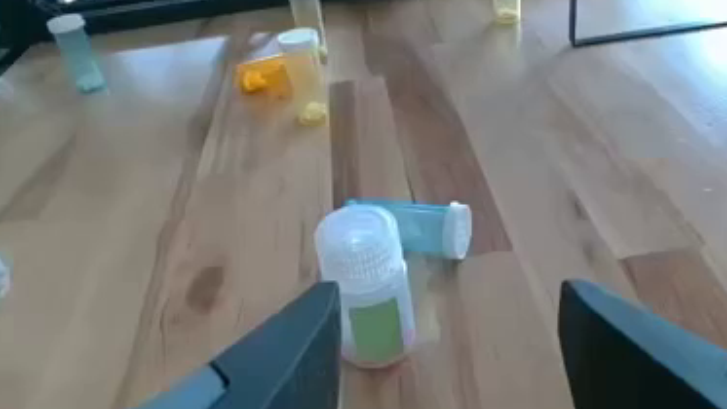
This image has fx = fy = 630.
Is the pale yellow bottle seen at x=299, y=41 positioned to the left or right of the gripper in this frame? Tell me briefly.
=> Left.
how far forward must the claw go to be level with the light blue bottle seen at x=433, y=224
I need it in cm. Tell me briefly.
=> Approximately 18.2 cm.
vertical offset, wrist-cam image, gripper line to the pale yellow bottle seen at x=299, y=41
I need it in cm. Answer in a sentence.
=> I'd say 0.7 cm up.
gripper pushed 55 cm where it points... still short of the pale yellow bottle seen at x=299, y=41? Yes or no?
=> No
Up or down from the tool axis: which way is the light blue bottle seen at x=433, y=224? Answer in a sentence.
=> It's down.
